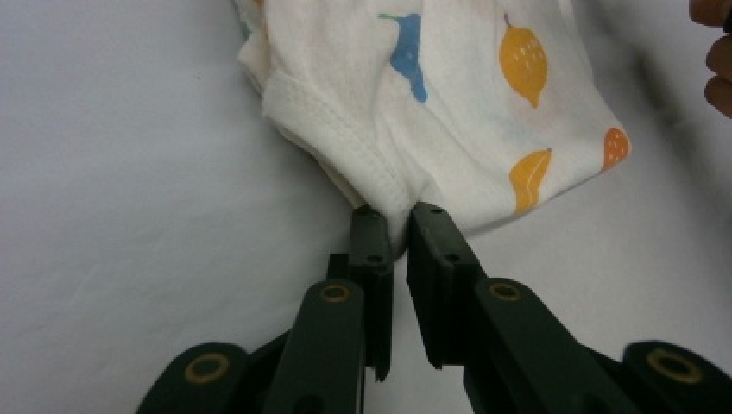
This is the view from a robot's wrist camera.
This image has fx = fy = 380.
estimated depth of point (565,121): 0.160 m
point (76,31) camera distance: 0.094 m
point (68,111) vs point (715,175) farther: point (715,175)
point (429,397) distance to camera: 0.115 m
range to point (297,178): 0.112 m
point (242,99) distance from viewpoint: 0.109 m
